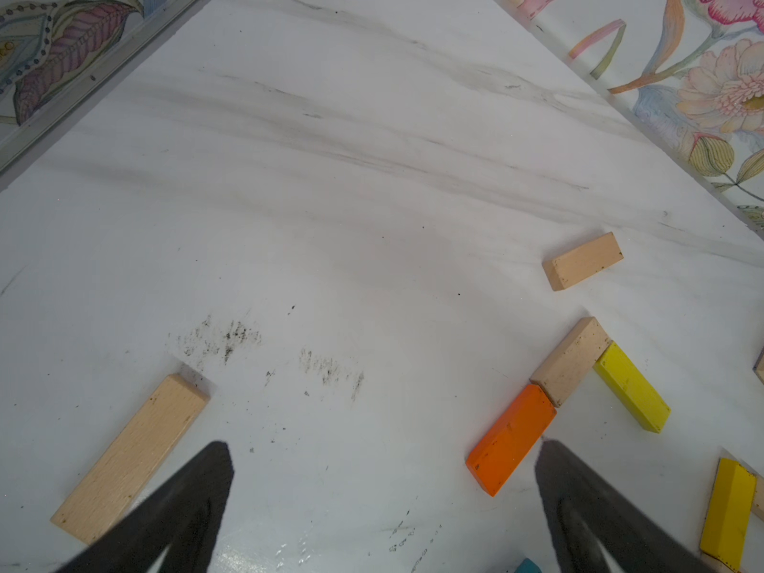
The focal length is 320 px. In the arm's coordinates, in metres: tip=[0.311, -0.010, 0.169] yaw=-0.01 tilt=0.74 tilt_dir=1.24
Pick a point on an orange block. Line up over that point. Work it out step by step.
Orange block: pixel (496, 456)
Spot straight below the gripper: (327, 398)
Gap right in the picture ≈ 0.133 m
Gap up in the picture ≈ -0.044 m
Picture right, in the arm's axes = (cos(yaw), sin(yaw)) = (cos(-0.01), sin(-0.01)) = (1.000, -0.010)
Picture up, in the arm's axes = (-sin(yaw), cos(yaw)) = (0.010, 1.000)
Move = gap right × picture right + gap up × picture up = 0.133 × (1.000, -0.010) + (-0.044) × (0.010, 1.000) = (0.133, -0.045) m
Goal = tip + move = (0.311, -0.010) + (0.133, -0.045) = (0.444, -0.055) m
Distance to move = √(0.133² + (-0.045)²) = 0.140 m
Lined up before moving (within 0.02 m)? 0.140 ≥ 0.02, so no
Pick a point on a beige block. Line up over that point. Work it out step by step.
Beige block: pixel (95, 506)
Spot straight below the gripper: (327, 398)
Gap right in the picture ≈ -0.130 m
Gap up in the picture ≈ -0.048 m
Picture right, in the arm's axes = (cos(yaw), sin(yaw)) = (cos(-0.01), sin(-0.01)) = (1.000, -0.010)
Picture up, in the arm's axes = (-sin(yaw), cos(yaw)) = (0.010, 1.000)
Move = gap right × picture right + gap up × picture up = -0.130 × (1.000, -0.010) + (-0.048) × (0.010, 1.000) = (-0.130, -0.047) m
Goal = tip + move = (0.311, -0.010) + (-0.130, -0.047) = (0.181, -0.057) m
Distance to move = √((-0.130)² + (-0.047)²) = 0.138 m
Lined up before moving (within 0.02 m)? 0.138 ≥ 0.02, so no
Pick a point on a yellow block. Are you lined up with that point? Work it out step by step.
Yellow block: pixel (614, 366)
Spot straight below the gripper: (327, 398)
Gap right in the picture ≈ 0.266 m
Gap up in the picture ≈ 0.020 m
Picture right, in the arm's axes = (cos(yaw), sin(yaw)) = (cos(-0.01), sin(-0.01)) = (1.000, -0.010)
Picture up, in the arm's axes = (-sin(yaw), cos(yaw)) = (0.010, 1.000)
Move = gap right × picture right + gap up × picture up = 0.266 × (1.000, -0.010) + 0.020 × (0.010, 1.000) = (0.266, 0.017) m
Goal = tip + move = (0.311, -0.010) + (0.266, 0.017) = (0.577, 0.007) m
Distance to move = √(0.266² + 0.017²) = 0.267 m
Lined up (within 0.02 m)? 0.267 ≥ 0.02, so no
